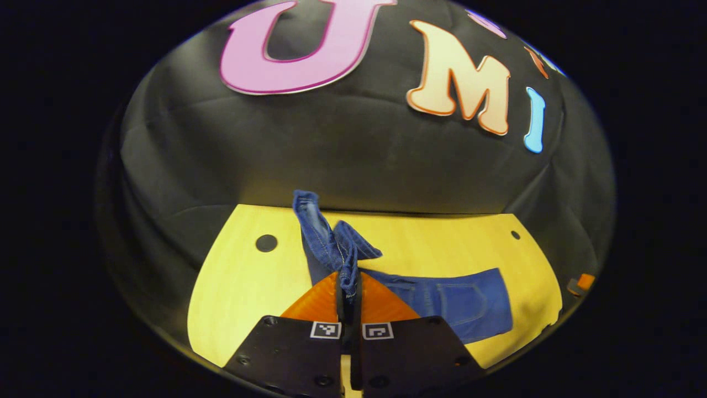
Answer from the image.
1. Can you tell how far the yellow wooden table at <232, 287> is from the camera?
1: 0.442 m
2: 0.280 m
2
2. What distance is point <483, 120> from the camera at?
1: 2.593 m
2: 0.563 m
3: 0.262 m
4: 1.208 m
3
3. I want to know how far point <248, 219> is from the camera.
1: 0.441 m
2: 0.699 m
1
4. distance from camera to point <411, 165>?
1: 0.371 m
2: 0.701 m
1
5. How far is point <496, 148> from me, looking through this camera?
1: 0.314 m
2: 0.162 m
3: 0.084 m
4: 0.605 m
1
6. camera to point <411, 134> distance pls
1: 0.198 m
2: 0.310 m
2
